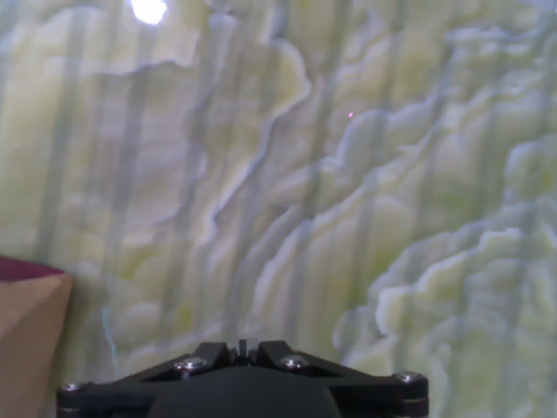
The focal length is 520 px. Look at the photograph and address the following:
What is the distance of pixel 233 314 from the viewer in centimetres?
29.0

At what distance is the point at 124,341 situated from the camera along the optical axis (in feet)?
0.933

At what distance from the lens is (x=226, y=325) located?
28.9 centimetres

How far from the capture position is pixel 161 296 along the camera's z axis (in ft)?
0.946

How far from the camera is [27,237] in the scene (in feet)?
0.934

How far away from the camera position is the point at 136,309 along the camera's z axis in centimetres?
28.6

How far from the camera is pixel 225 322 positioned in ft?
0.948

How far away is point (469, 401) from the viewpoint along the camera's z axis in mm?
304

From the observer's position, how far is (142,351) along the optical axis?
285mm
